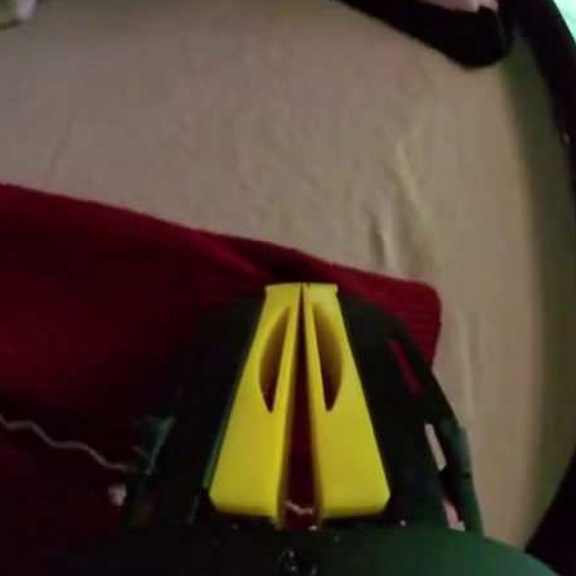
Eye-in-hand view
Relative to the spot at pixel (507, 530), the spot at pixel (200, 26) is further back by 0.048m.
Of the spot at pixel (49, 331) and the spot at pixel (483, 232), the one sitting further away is the spot at pixel (483, 232).
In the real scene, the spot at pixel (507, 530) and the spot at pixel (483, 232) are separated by 0.211m, point to point.
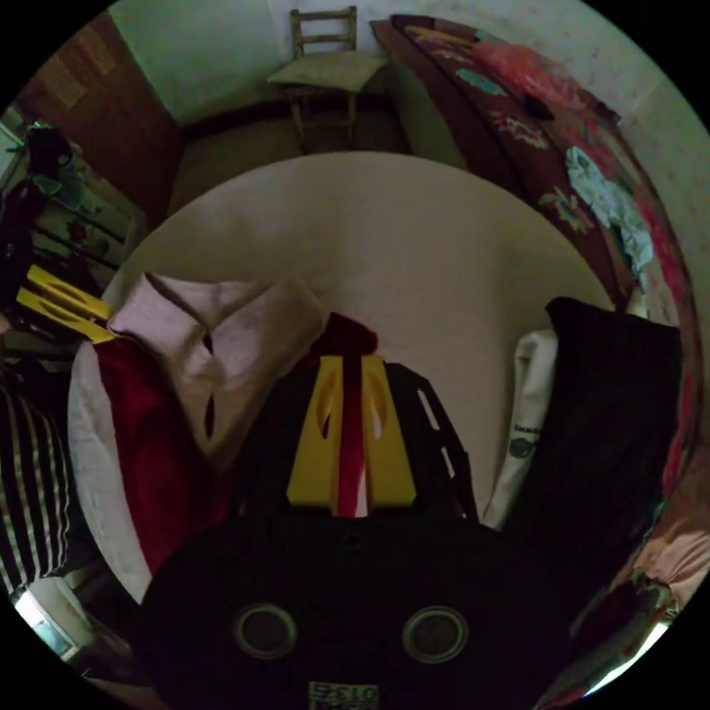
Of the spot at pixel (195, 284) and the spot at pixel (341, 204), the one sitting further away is the spot at pixel (341, 204).
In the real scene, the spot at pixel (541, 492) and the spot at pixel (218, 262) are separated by 0.441m, point to point.
